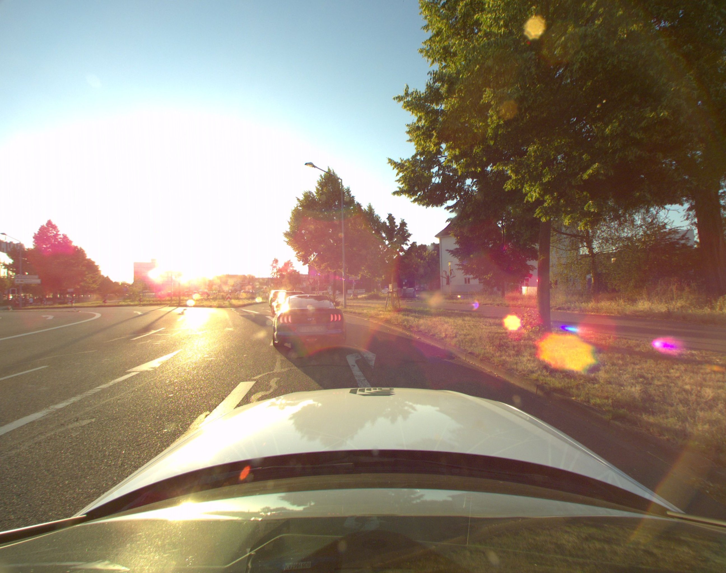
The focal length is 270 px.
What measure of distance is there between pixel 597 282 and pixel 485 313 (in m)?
11.6

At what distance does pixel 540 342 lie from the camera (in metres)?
6.59

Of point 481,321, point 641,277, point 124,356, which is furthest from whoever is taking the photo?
point 641,277

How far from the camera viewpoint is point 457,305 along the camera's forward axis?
66.2 feet

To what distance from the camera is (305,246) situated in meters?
22.4

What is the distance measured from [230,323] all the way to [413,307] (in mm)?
12672

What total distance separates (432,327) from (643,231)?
732 inches

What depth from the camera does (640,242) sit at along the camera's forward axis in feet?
61.3

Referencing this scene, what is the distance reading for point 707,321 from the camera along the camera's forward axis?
334 inches

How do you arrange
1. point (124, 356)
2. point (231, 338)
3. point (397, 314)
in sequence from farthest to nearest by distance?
point (397, 314) > point (231, 338) > point (124, 356)

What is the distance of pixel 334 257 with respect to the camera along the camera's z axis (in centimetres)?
2101

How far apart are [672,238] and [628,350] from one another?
18.9 meters

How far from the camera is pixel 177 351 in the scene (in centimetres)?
702

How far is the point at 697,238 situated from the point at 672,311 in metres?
4.24

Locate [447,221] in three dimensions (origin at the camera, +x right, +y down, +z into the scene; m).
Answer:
(2.66, -2.11, 9.11)

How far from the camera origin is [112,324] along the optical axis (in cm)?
1337

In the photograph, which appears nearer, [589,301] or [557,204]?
[557,204]

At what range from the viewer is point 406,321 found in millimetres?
11659

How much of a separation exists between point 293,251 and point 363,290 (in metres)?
57.1

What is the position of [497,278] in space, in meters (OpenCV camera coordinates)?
(8.92, -0.46, 18.73)

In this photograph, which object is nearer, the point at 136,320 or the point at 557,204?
the point at 557,204

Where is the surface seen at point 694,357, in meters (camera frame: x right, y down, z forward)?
(6.27, 1.38, 5.22)

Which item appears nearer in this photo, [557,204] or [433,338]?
[557,204]
